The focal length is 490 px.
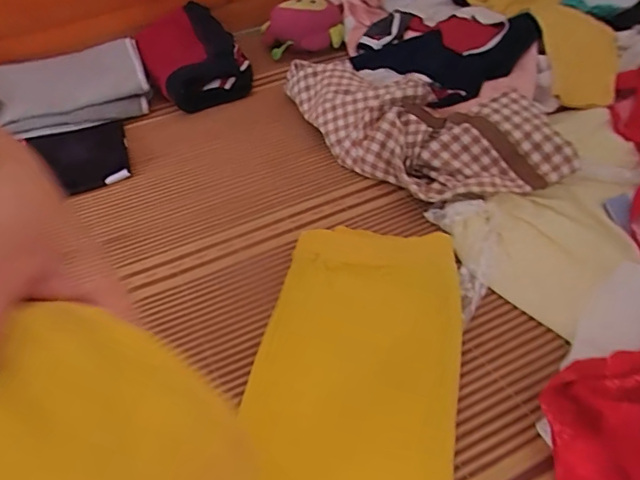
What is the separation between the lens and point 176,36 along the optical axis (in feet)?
3.055

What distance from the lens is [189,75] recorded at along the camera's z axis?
0.858 meters

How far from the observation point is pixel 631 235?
508 mm

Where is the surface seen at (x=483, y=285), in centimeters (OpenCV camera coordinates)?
(16.4, 4.6, 48.8)

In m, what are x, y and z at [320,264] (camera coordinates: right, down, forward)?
(0.000, 0.027, 0.539)

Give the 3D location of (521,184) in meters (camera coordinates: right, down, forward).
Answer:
(0.233, -0.064, 0.561)

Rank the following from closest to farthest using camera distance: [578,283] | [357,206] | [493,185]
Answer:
[578,283] → [493,185] → [357,206]

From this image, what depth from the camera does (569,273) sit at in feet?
1.592

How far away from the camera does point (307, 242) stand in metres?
0.557

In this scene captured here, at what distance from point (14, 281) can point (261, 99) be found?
75.7 centimetres

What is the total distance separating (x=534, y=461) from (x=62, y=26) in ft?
3.521

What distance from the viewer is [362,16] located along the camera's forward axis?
0.973 meters

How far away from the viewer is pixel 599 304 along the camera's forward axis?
17.73 inches

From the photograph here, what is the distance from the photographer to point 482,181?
0.559 metres

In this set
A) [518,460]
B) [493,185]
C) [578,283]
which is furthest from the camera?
[493,185]

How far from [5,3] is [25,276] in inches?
40.67

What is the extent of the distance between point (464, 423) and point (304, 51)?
785 mm

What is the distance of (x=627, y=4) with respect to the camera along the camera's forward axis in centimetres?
75.6

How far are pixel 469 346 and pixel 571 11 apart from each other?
552 mm

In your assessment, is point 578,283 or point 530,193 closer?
point 578,283

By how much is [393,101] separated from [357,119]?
0.053 m

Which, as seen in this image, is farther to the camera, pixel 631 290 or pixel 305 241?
pixel 305 241

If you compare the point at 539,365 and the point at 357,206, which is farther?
the point at 357,206
